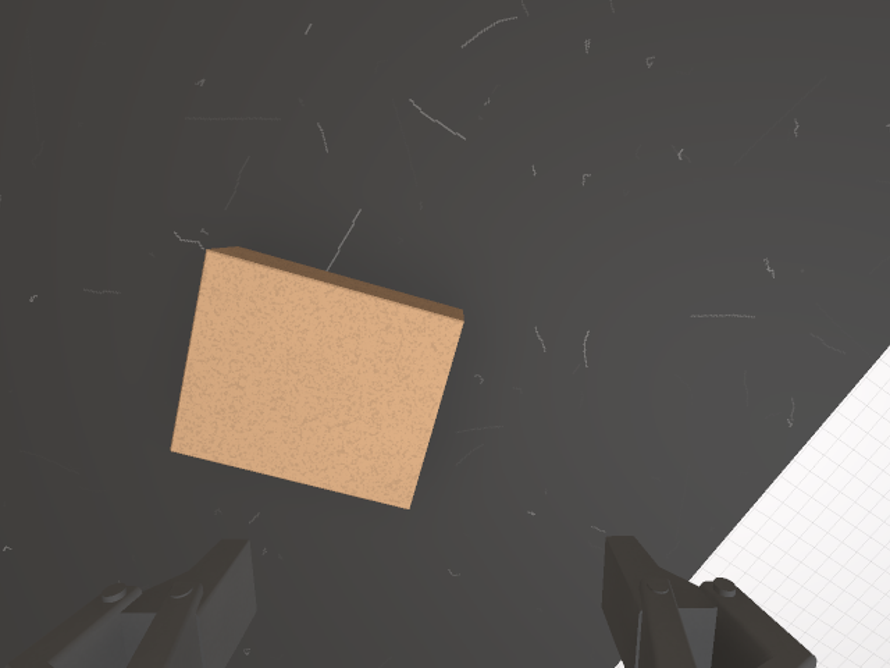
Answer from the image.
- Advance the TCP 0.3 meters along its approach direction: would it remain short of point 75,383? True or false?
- false
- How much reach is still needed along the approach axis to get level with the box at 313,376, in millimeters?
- approximately 89 millimeters
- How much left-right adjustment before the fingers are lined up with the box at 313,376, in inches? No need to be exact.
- left 2 inches
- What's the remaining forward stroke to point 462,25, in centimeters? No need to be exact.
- approximately 12 centimeters
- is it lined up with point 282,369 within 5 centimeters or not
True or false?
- false
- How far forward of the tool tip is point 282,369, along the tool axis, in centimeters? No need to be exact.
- approximately 9 centimeters
